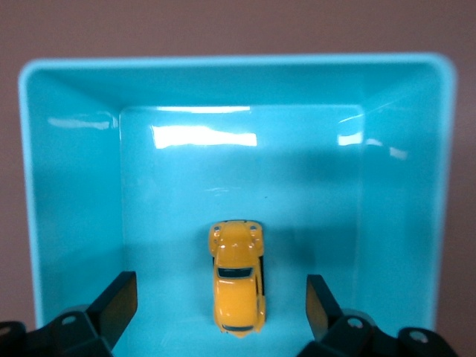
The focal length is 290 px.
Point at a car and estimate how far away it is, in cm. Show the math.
Pixel: (238, 285)
Edge pixels: (236, 220), (238, 337)
Size in pixels = √((238 - 236)² + (337 - 220)²) = 117 px
True size ≈ 10.1 cm
Depth = focal length × true size / size in pixels = 290 × 10.1 / 117 = 25.0 cm
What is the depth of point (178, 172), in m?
0.269
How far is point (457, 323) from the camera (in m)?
0.265
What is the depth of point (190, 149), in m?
0.265
